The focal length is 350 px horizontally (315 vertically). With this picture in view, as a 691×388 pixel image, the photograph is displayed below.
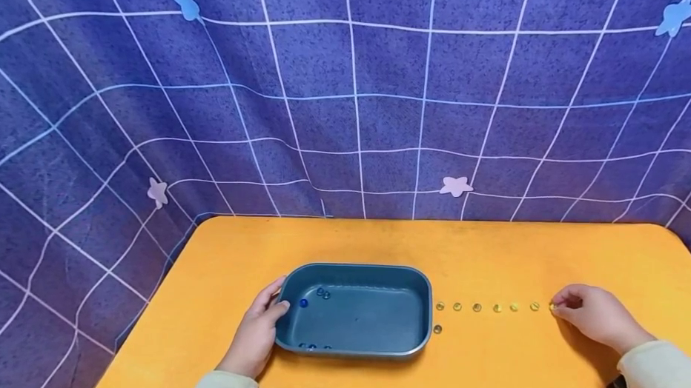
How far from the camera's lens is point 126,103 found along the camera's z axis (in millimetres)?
626

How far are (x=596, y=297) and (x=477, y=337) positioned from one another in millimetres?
187

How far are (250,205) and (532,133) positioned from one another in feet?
1.902

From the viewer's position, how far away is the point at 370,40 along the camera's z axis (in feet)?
1.562

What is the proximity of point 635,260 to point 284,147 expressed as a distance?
2.239 feet

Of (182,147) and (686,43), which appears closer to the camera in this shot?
(686,43)

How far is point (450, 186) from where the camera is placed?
0.666 meters

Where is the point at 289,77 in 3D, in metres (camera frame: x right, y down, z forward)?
(-0.077, -0.181, 0.519)

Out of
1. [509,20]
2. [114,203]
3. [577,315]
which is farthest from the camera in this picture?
[114,203]

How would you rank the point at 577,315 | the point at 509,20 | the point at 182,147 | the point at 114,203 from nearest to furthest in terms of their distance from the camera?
1. the point at 509,20
2. the point at 577,315
3. the point at 114,203
4. the point at 182,147

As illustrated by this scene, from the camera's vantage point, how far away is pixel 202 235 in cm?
79.3

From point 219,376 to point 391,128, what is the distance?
46.2 cm

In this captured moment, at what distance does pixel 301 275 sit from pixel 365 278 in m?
0.113

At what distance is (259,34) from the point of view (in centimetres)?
47.9

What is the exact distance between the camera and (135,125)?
651mm

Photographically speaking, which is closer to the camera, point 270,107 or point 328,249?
point 270,107

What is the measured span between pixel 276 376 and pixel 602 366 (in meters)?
0.484

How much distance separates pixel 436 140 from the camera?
1.910 feet

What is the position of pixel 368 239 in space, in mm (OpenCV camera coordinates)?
(48, 105, 727)

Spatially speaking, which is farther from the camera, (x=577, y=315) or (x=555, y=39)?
(x=577, y=315)

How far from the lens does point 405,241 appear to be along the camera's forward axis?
0.709 metres

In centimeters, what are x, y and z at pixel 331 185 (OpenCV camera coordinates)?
(-2.6, -1.8, 68.6)

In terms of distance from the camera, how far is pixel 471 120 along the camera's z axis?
0.528 meters
